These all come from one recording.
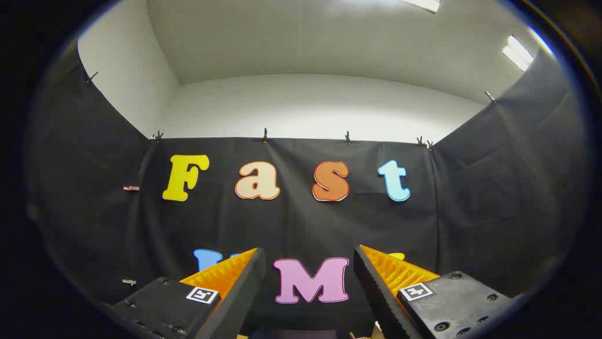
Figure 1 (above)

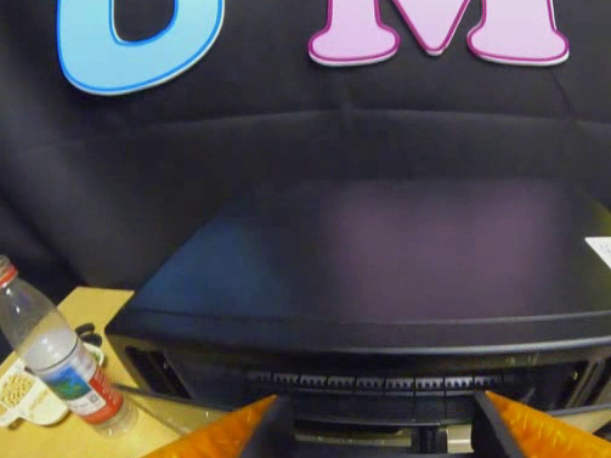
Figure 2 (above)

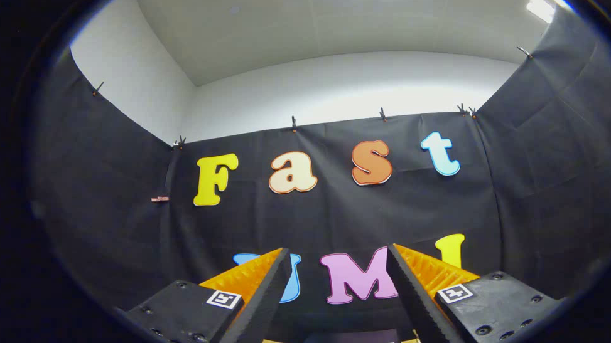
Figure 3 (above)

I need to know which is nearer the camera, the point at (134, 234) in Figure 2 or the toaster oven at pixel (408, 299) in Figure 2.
the toaster oven at pixel (408, 299) in Figure 2
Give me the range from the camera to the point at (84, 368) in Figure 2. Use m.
0.29 m
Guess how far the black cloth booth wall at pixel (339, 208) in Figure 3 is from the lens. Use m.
0.86 m
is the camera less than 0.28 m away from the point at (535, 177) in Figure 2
no
